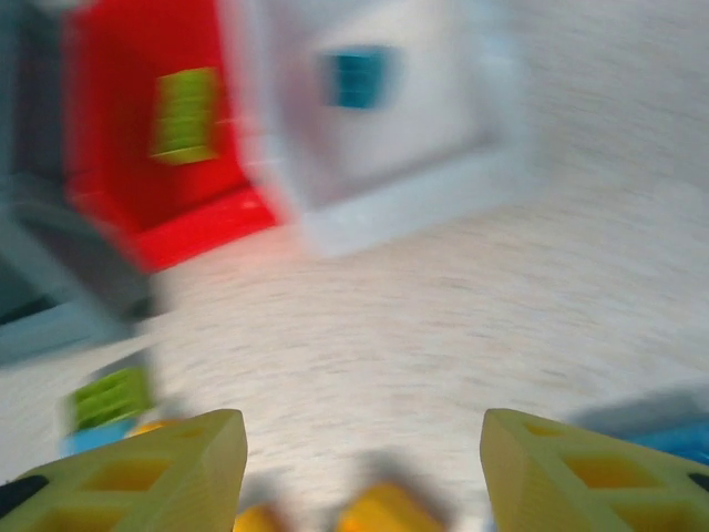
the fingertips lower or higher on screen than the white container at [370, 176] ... lower
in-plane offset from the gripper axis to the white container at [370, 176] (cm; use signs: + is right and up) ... 0.7, 0.5
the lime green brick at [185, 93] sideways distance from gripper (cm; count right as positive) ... -12.7
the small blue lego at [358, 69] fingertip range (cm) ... 22.7
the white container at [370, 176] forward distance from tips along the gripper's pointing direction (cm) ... 19.9
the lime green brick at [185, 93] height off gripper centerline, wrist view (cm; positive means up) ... 4.9
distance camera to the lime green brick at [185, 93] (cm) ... 31.5
